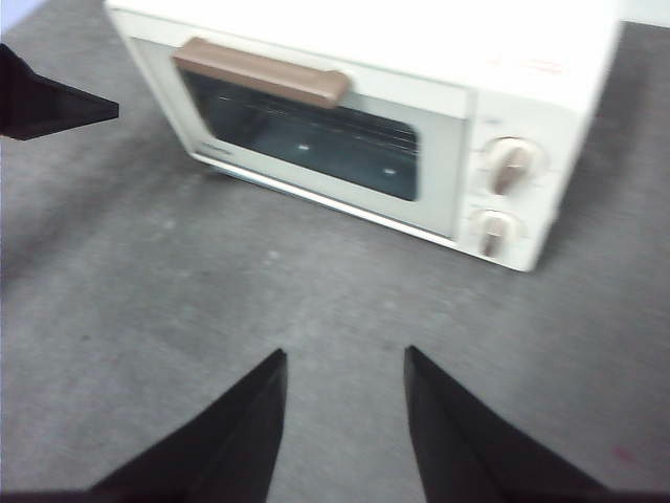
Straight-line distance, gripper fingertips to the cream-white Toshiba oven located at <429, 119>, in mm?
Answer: 230 mm.
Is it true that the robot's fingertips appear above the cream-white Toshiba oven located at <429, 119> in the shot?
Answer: No.
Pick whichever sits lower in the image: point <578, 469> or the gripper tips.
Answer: Point <578, 469>.
